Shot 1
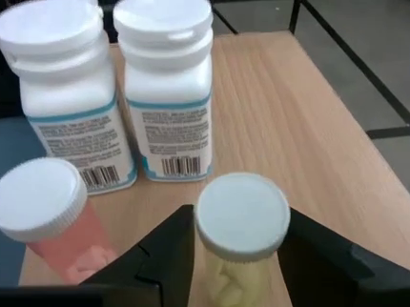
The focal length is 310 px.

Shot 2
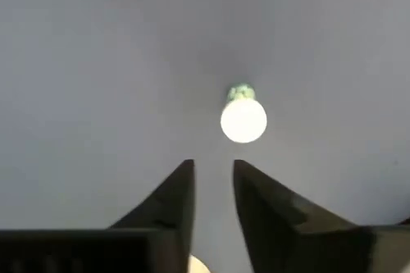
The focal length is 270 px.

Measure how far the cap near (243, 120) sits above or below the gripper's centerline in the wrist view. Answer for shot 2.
0.6 centimeters up.
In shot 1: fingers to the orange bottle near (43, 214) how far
It's 6.2 centimeters.
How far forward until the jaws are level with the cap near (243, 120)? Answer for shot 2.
That'd be 5.1 centimeters.
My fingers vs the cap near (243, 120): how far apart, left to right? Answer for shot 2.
About 1.8 centimeters to the right, I think.
